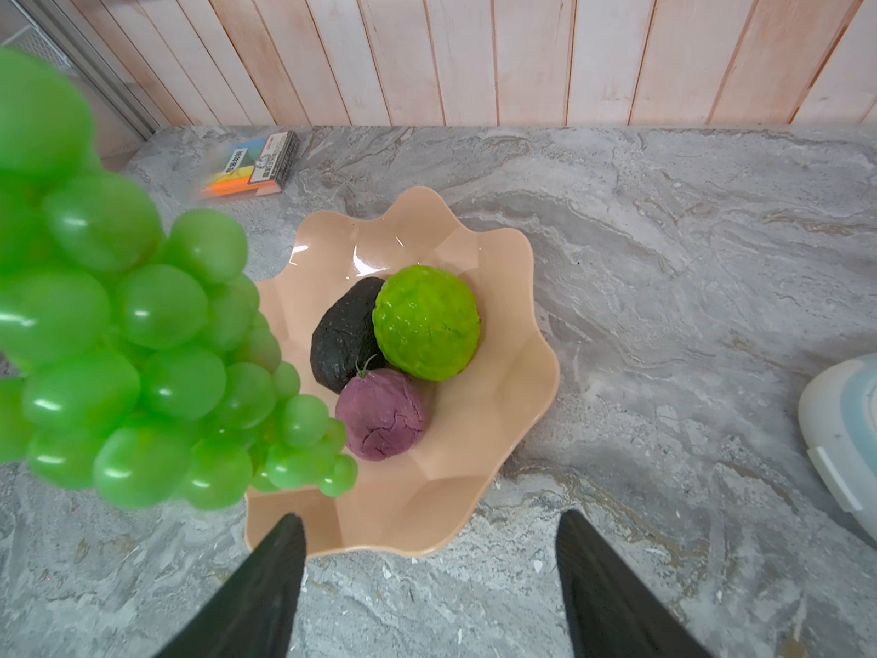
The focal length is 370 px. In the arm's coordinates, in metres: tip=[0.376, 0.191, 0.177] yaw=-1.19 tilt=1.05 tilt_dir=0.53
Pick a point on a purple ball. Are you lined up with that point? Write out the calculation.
Purple ball: pixel (381, 420)
Spot straight below the gripper: (498, 559)
Offset right in the picture ≈ -0.059 m
Offset up in the picture ≈ 0.067 m
Picture right, in the arm's axes = (cos(yaw), sin(yaw)) = (cos(-1.19), sin(-1.19)) = (0.372, -0.928)
Picture up, in the arm's axes = (-sin(yaw), cos(yaw)) = (0.928, 0.372)
Move = offset right × picture right + offset up × picture up = -0.059 × (0.372, -0.928) + 0.067 × (0.928, 0.372) = (0.040, 0.080) m
New position = tip + move = (0.376, 0.191) + (0.040, 0.080) = (0.416, 0.271) m
Length of the move = √(0.040² + 0.080²) = 0.089 m
Lined up (within 0.02 m)? 0.089 ≥ 0.02, so no
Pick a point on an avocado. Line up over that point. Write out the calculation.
Avocado: pixel (343, 335)
Spot straight below the gripper: (498, 559)
Offset right in the picture ≈ -0.095 m
Offset up in the picture ≈ 0.129 m
Picture right, in the arm's axes = (cos(yaw), sin(yaw)) = (cos(-1.19), sin(-1.19)) = (0.372, -0.928)
Picture up, in the arm's axes = (-sin(yaw), cos(yaw)) = (0.928, 0.372)
Move = offset right × picture right + offset up × picture up = -0.095 × (0.372, -0.928) + 0.129 × (0.928, 0.372) = (0.084, 0.136) m
New position = tip + move = (0.376, 0.191) + (0.084, 0.136) = (0.460, 0.327) m
Length of the move = √(0.084² + 0.136²) = 0.160 m
Lined up already (within 0.02 m)? 0.160 ≥ 0.02, so no
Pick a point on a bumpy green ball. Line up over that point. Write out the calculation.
Bumpy green ball: pixel (425, 322)
Spot straight below the gripper: (498, 559)
Offset right in the picture ≈ -0.027 m
Offset up in the picture ≈ 0.118 m
Picture right, in the arm's axes = (cos(yaw), sin(yaw)) = (cos(-1.19), sin(-1.19)) = (0.372, -0.928)
Picture up, in the arm's axes = (-sin(yaw), cos(yaw)) = (0.928, 0.372)
Move = offset right × picture right + offset up × picture up = -0.027 × (0.372, -0.928) + 0.118 × (0.928, 0.372) = (0.099, 0.069) m
New position = tip + move = (0.376, 0.191) + (0.099, 0.069) = (0.475, 0.260) m
Length of the move = √(0.099² + 0.069²) = 0.121 m
Lined up already (within 0.02 m)? 0.121 ≥ 0.02, so no
